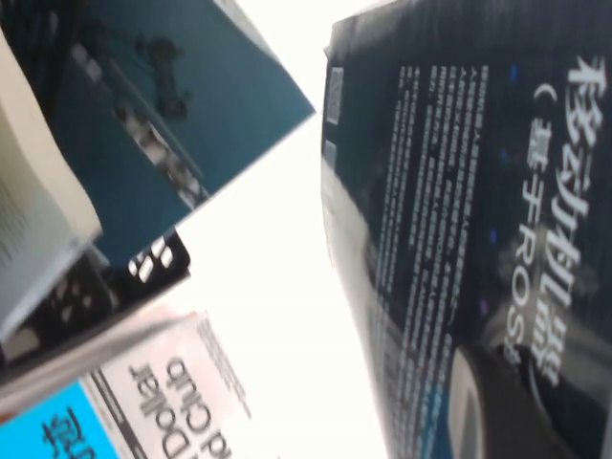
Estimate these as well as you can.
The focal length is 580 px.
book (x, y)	[477, 191]
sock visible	No.
